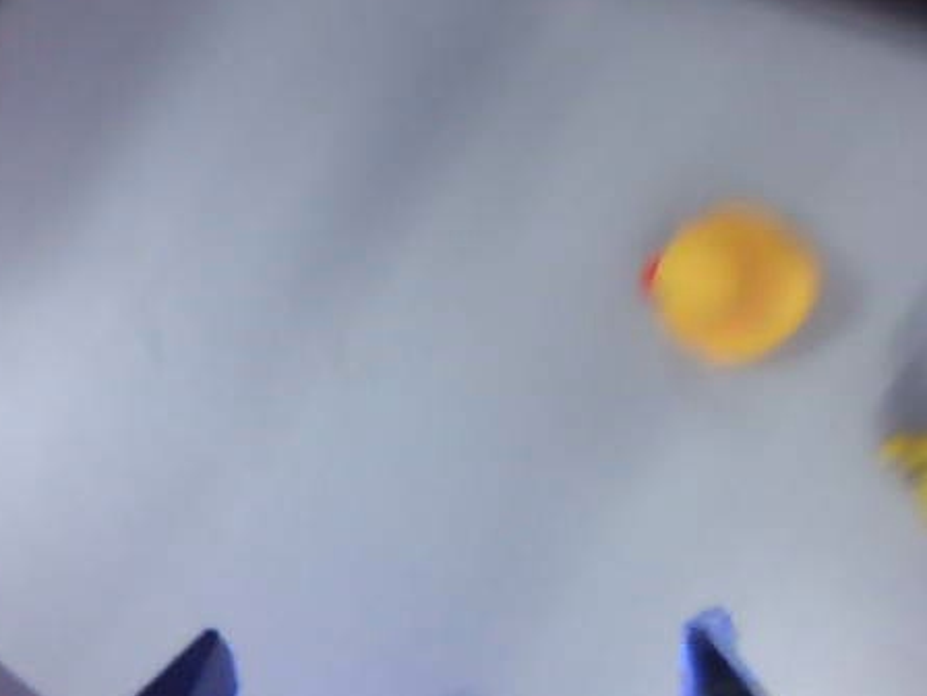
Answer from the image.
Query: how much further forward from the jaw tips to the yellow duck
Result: 17.5 centimetres
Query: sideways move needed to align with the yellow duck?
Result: right 6.2 centimetres
